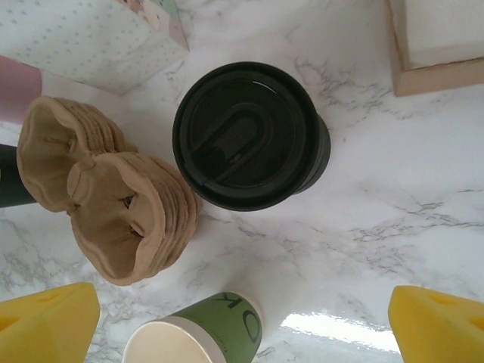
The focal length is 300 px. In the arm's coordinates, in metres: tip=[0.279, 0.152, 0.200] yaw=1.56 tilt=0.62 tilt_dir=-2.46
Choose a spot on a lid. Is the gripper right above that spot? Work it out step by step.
Lid: at (246, 126)
Going straight down, the gripper lands at: (333, 231)
Error right in the picture ≈ -0.029 m
Error up in the picture ≈ 0.070 m
Picture right, in the arm's axes = (cos(yaw), sin(yaw)) = (cos(1.56), sin(1.56)) = (0.011, 1.000)
Picture up, in the arm's axes = (-sin(yaw), cos(yaw)) = (-1.000, 0.011)
Move = error right · picture right + error up · picture up = -0.029 · (0.011, 1.000) + 0.070 · (-1.000, 0.011) = (-0.070, -0.028) m
New position = tip + move = (0.279, 0.152) + (-0.070, -0.028) = (0.209, 0.124) m
Distance to move = √((-0.070)² + (-0.028)²) = 0.075 m
Lined up (within 0.02 m)? 0.075 ≥ 0.02, so no
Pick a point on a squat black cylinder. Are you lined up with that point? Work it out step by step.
Squat black cylinder: at (13, 194)
Going straight down, the gripper lands at: (333, 231)
Error right in the picture ≈ -0.343 m
Error up in the picture ≈ 0.032 m
Picture right, in the arm's axes = (cos(yaw), sin(yaw)) = (cos(1.56), sin(1.56)) = (0.011, 1.000)
Picture up, in the arm's axes = (-sin(yaw), cos(yaw)) = (-1.000, 0.011)
Move = error right · picture right + error up · picture up = -0.343 · (0.011, 1.000) + 0.032 · (-1.000, 0.011) = (-0.036, -0.343) m
New position = tip + move = (0.279, 0.152) + (-0.036, -0.343) = (0.243, -0.191) m
Distance to move = √((-0.036)² + (-0.343)²) = 0.345 m
Lined up (within 0.02 m)? 0.345 ≥ 0.02, so no
